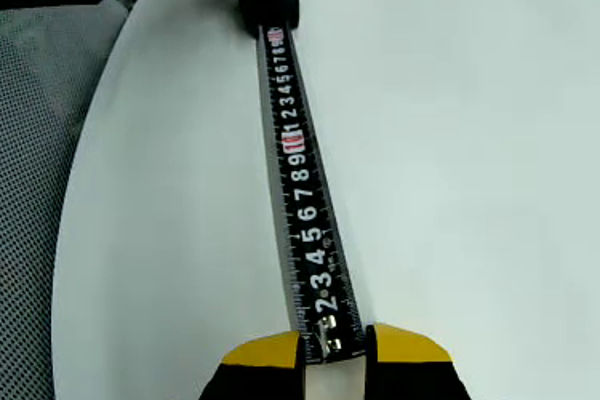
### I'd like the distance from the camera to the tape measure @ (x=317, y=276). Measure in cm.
13.1 cm

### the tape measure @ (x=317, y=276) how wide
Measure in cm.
2.6 cm

